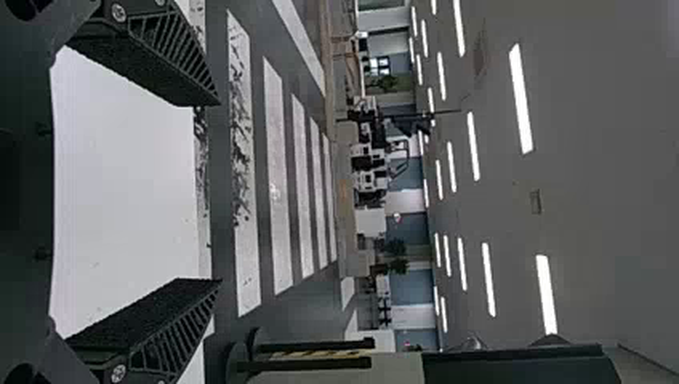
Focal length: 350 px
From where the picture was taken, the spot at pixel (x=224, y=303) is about 86.7 in away.
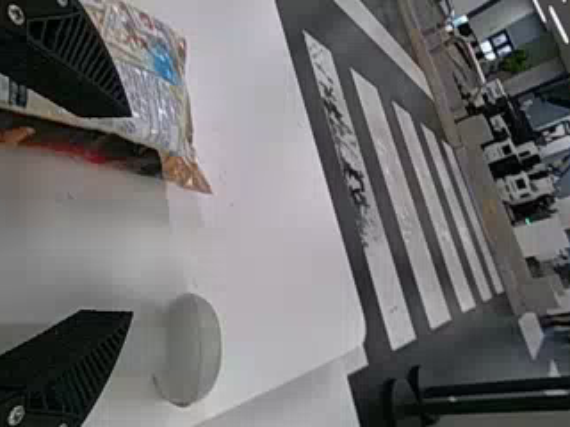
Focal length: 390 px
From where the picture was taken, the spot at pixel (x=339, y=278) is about 20.2 in away.
